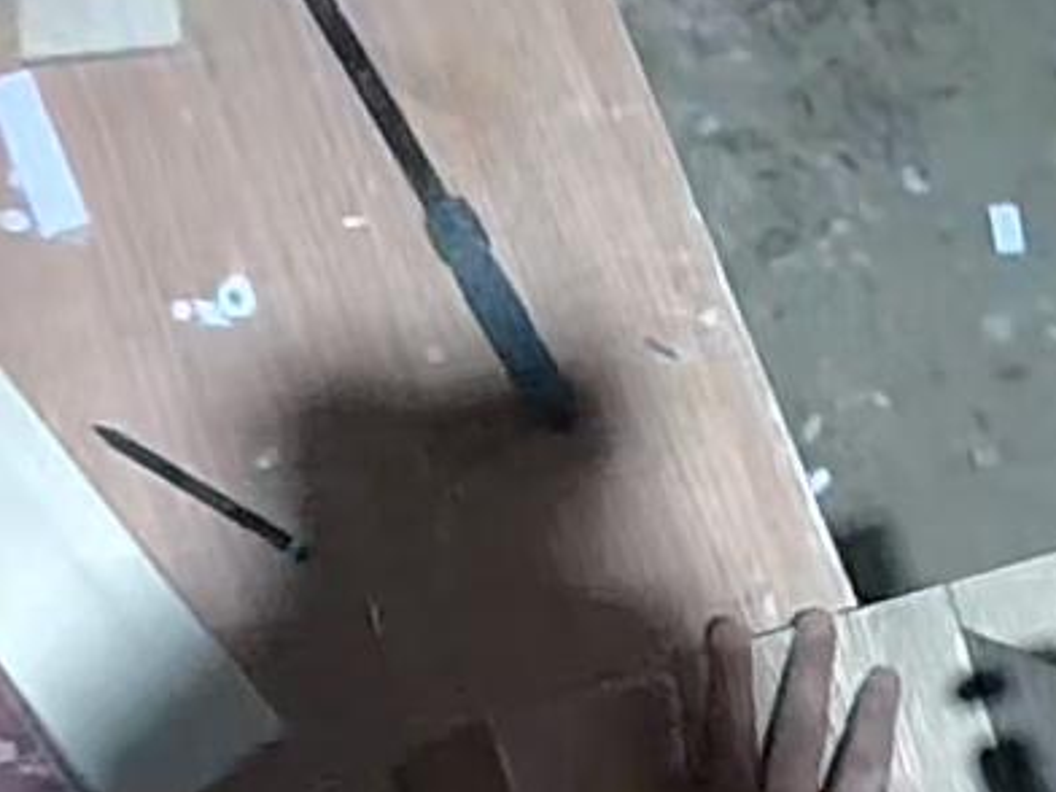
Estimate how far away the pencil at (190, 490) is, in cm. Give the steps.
Edge pixels: (94, 427), (307, 555)
True size across the line of sight: about 10.0 cm
Apparent size = sqrt((307 - 94)^2 + (555 - 427)^2) = 249 px
Focal length: about 1520 px
Depth = focal length * true size / apparent size = 1520 * 10.0 / 249 = 61.0 cm
